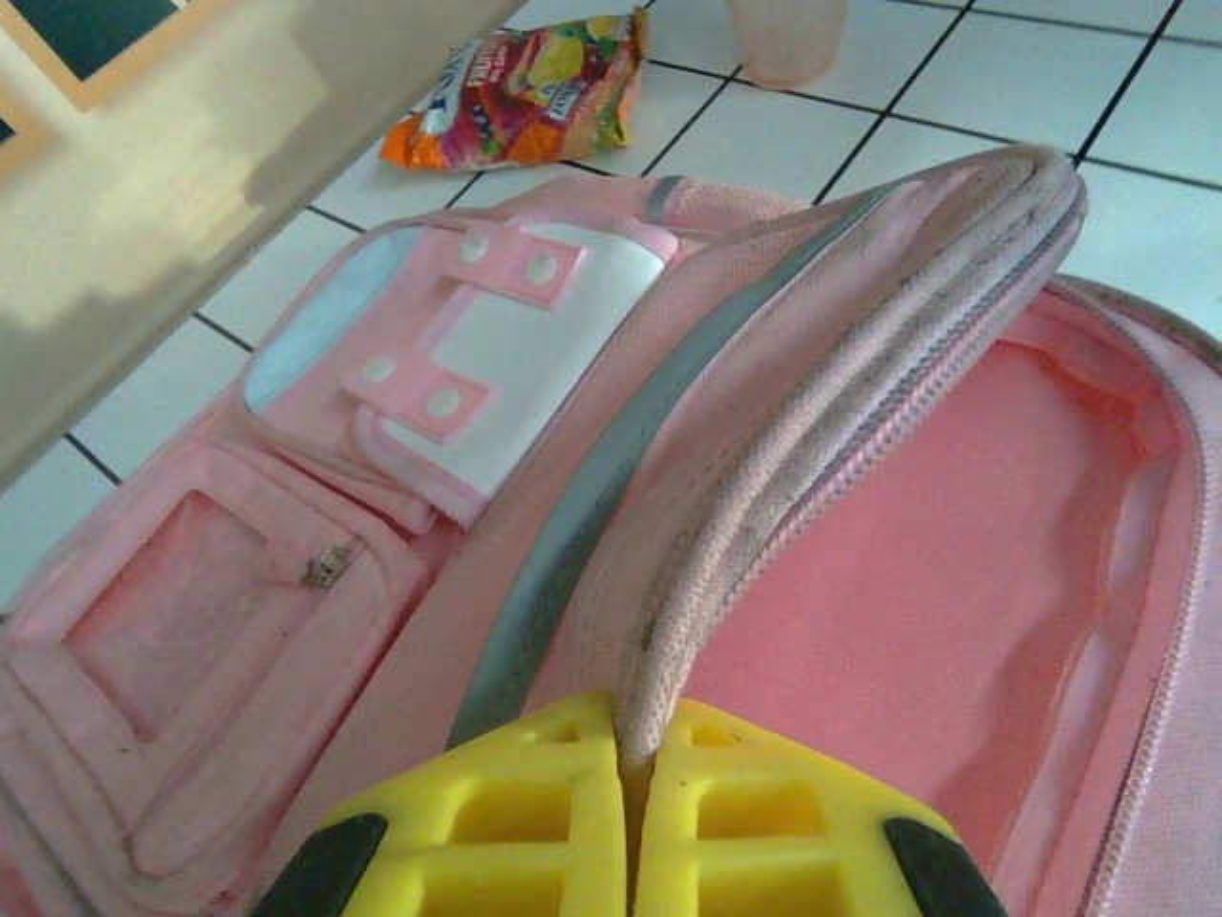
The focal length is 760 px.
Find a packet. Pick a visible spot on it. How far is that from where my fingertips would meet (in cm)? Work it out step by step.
Where the fingertips would meet: at (618, 738), depth ~ 9.4 cm
Packet: at (545, 94), depth ~ 43.6 cm
Ahead = object depth - fingertip depth = 43.6 - 9.4 = 34.2 cm
Right of the fingertips ~ -3.8 cm
Down from the fingertips ~ -24.7 cm
Total distance = sqrt(ahead**2 + right**2 + down**2) = sqrt(34.2**2 + (-3.8)**2 + (-24.7)**2) = 42.4 cm
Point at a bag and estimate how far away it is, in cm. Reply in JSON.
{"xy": [363, 583], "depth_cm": 22.6}
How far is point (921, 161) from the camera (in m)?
0.39
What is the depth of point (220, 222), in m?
0.48
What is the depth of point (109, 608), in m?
0.26
